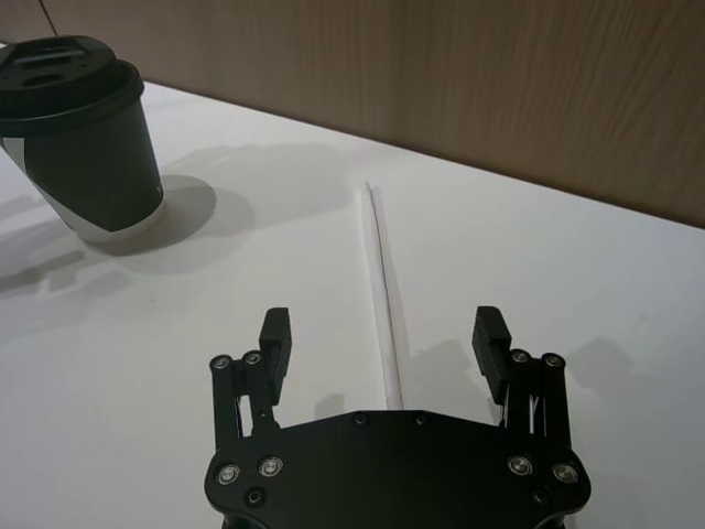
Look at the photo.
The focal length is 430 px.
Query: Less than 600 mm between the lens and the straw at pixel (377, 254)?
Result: Yes
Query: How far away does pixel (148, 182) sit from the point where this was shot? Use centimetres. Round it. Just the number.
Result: 28
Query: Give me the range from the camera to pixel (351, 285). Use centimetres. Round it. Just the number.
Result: 26
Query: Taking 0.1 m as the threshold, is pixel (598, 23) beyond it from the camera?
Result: Yes
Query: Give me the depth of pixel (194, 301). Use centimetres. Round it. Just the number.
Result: 25
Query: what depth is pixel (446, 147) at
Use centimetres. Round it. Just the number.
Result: 34
